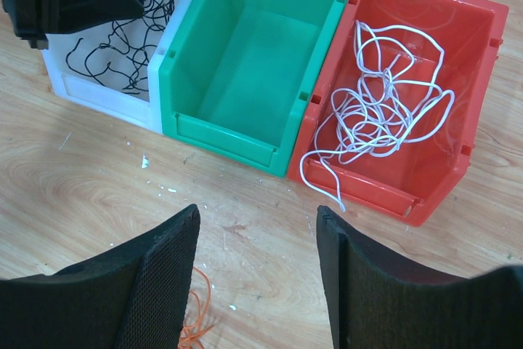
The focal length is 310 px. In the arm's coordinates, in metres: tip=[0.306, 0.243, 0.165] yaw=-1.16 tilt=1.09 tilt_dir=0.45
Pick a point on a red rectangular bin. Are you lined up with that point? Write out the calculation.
Red rectangular bin: at (392, 192)
Going straight down, the gripper lands at: (275, 228)
Offset right in the picture ≈ 0.097 m
Offset up in the picture ≈ 0.027 m
Picture right, in the arm's axes = (cos(yaw), sin(yaw)) = (cos(-1.16), sin(-1.16)) = (0.399, -0.917)
Picture up, in the arm's axes = (-sin(yaw), cos(yaw)) = (0.917, 0.399)
Move = offset right × picture right + offset up × picture up = 0.097 × (0.399, -0.917) + 0.027 × (0.917, 0.399) = (0.063, -0.078) m
Goal = tip + move = (0.306, 0.243) + (0.063, -0.078) = (0.369, 0.165) m
Length of the move = √(0.063² + (-0.078)²) = 0.100 m
Lined up (within 0.02 m)? 0.100 ≥ 0.02, so no
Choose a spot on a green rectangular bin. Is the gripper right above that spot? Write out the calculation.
Green rectangular bin: at (242, 62)
Going straight down, the gripper lands at: (275, 228)
Offset right in the picture ≈ -0.035 m
Offset up in the picture ≈ 0.171 m
Picture right, in the arm's axes = (cos(yaw), sin(yaw)) = (cos(-1.16), sin(-1.16)) = (0.399, -0.917)
Picture up, in the arm's axes = (-sin(yaw), cos(yaw)) = (0.917, 0.399)
Move = offset right × picture right + offset up × picture up = -0.035 × (0.399, -0.917) + 0.171 × (0.917, 0.399) = (0.143, 0.100) m
Goal = tip + move = (0.306, 0.243) + (0.143, 0.100) = (0.449, 0.343) m
Length of the move = √(0.143² + 0.100²) = 0.174 m
Lined up (within 0.02 m)? 0.174 ≥ 0.02, so no
